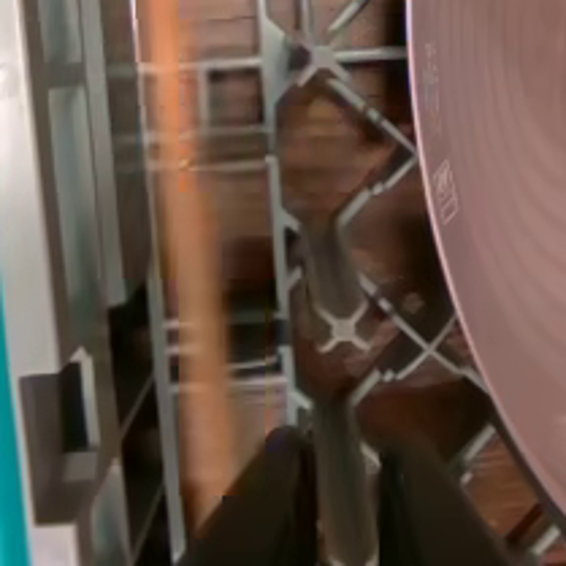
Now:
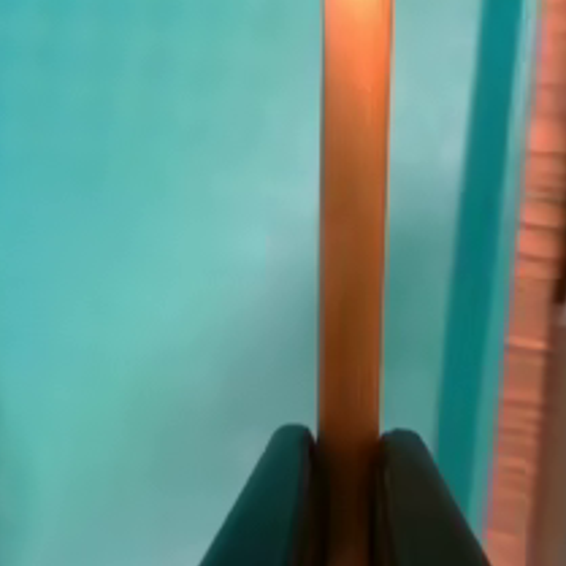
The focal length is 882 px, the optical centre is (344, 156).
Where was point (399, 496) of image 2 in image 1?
on the gripper
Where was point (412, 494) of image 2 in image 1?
on the gripper
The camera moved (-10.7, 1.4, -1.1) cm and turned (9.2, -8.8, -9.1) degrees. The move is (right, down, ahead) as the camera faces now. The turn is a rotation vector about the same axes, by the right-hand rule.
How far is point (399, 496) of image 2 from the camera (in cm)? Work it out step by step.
Same point in image 1: it moves with the camera, so can't triangulate
Depth by eye ~ 7.6 cm
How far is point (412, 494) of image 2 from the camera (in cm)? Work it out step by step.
Same point in image 1: it moves with the camera, so can't triangulate
Depth by eye ~ 7.6 cm
